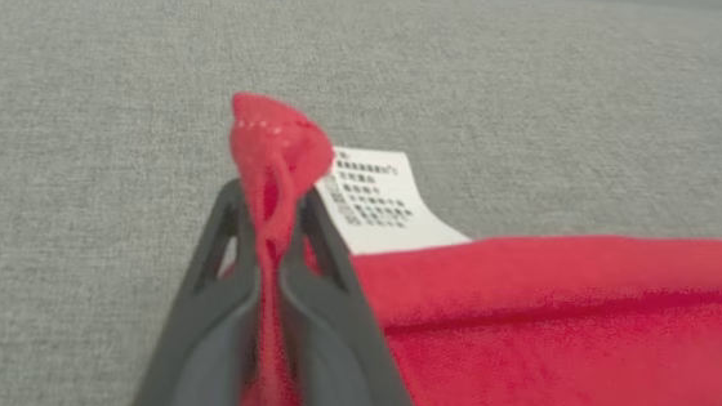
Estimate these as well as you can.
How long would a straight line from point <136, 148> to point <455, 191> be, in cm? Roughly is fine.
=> That's roughly 11 centimeters.
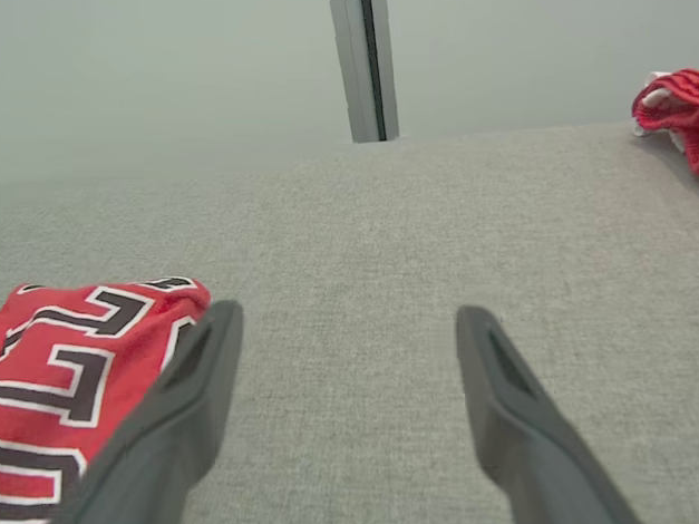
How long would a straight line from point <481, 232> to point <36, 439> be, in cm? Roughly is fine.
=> That's roughly 22 centimeters.
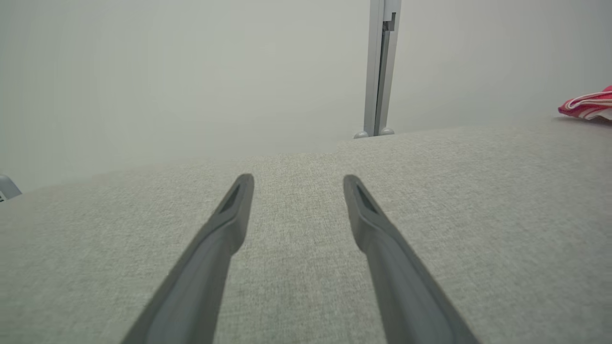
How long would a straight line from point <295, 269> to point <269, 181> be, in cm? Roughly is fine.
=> That's roughly 10 centimeters.
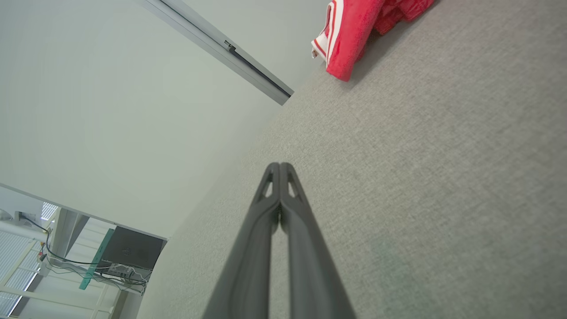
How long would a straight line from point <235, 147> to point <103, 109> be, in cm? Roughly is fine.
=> That's roughly 45 centimeters.
